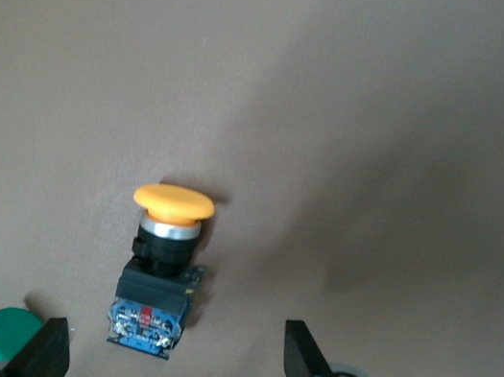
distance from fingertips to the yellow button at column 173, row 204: 2.2 in.
